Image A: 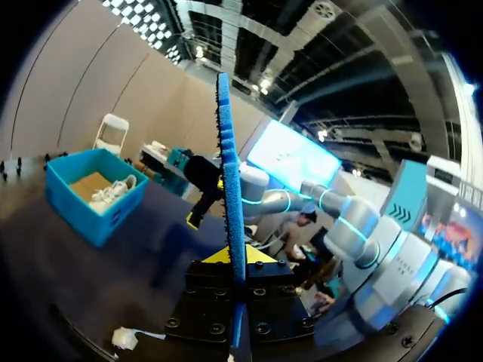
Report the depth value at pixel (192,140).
2.30 meters
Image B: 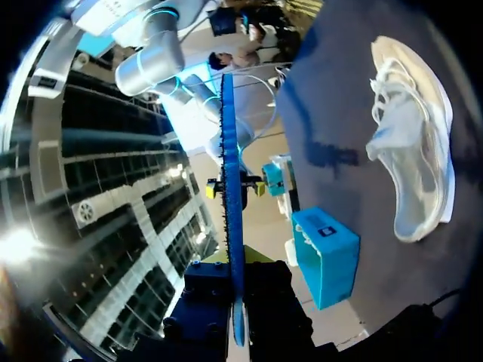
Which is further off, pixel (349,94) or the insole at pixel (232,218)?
Pixel (349,94)
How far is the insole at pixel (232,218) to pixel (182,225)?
6.39 meters
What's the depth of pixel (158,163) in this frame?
5.17 meters
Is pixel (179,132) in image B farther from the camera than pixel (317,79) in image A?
No
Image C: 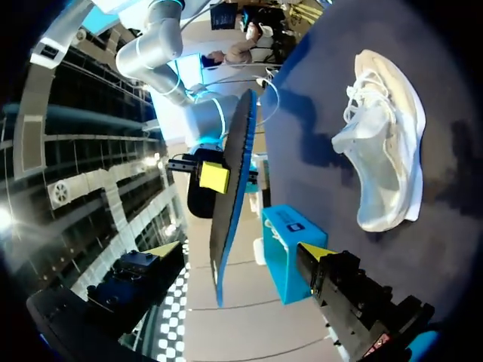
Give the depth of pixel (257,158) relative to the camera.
1.81 meters
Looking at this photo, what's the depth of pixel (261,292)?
1.84 meters
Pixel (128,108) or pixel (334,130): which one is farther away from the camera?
Pixel (128,108)
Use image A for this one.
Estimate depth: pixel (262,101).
6.18 meters
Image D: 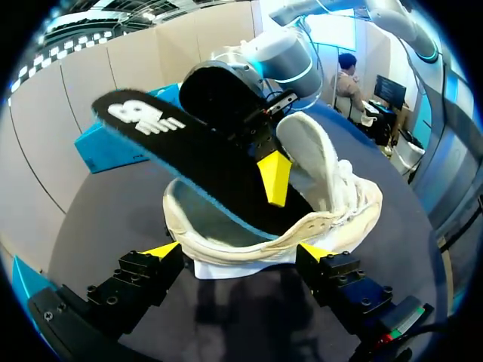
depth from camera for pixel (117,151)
0.34 meters
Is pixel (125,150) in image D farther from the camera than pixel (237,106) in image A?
No
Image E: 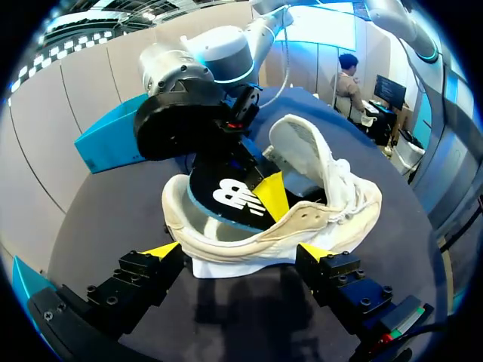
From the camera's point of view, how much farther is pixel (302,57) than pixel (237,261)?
1.30 meters
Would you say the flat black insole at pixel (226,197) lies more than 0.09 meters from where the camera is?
Yes
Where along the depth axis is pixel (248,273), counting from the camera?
0.17 meters
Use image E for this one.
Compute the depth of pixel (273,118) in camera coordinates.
0.47 meters
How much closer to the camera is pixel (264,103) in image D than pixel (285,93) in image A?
5.18 meters
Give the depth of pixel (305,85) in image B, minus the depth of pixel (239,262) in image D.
0.34 meters
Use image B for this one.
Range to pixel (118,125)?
3.45 meters
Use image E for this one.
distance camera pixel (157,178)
0.32 meters
